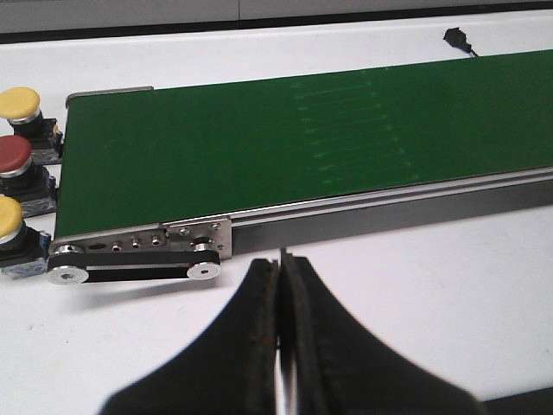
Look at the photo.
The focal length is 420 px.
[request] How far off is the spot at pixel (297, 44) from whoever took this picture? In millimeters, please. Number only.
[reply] 568
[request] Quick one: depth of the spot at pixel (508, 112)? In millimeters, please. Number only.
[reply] 409
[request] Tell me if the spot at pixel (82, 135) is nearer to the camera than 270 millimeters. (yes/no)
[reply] no
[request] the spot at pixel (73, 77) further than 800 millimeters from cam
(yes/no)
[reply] no
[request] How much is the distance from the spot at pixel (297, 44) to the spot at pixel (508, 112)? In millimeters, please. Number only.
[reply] 278
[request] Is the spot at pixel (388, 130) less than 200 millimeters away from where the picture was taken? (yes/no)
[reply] no
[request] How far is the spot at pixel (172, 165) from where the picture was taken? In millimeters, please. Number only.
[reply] 355
